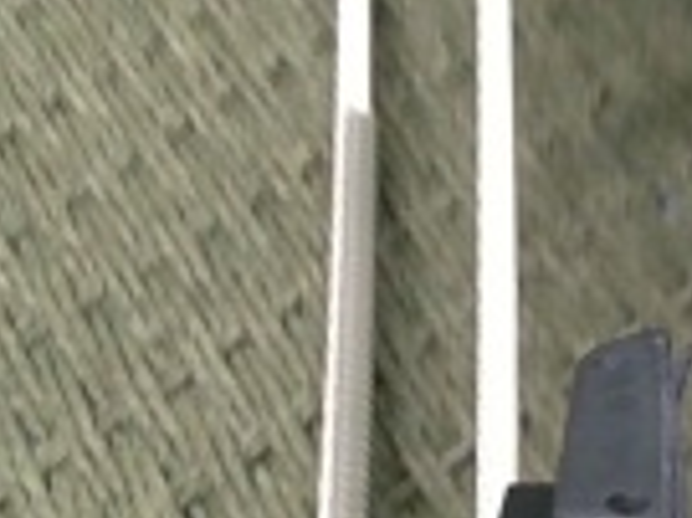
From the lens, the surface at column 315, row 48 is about 25.4cm away.
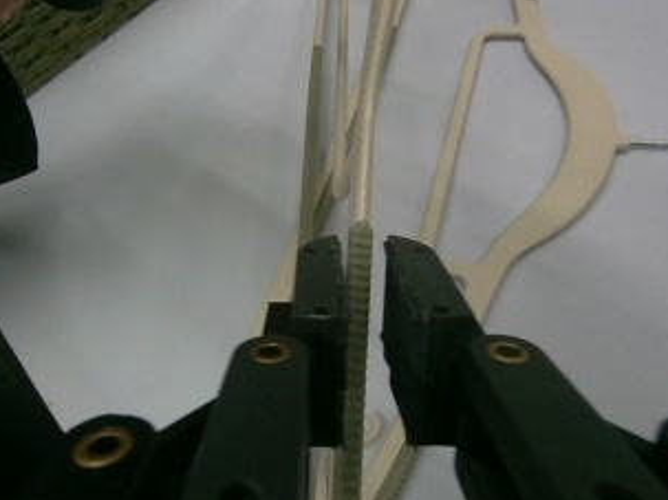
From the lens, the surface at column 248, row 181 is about 24.5cm away.
